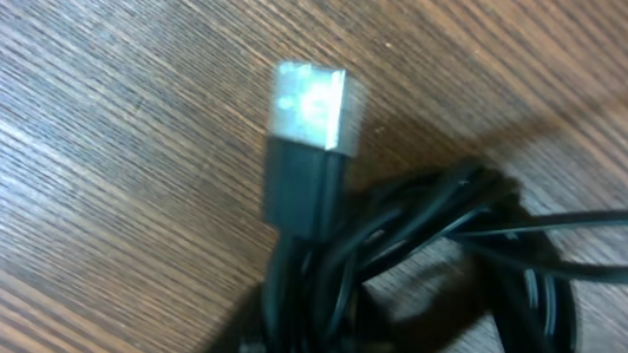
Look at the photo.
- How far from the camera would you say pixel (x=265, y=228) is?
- Roughly 10.5 centimetres from the viewpoint.
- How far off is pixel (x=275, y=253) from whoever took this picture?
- The camera is 9.4 centimetres from pixel (x=275, y=253).
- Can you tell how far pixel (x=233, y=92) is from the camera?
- Roughly 9.5 centimetres from the viewpoint.
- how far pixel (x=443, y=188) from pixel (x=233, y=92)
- Around 5.6 centimetres, point to point.
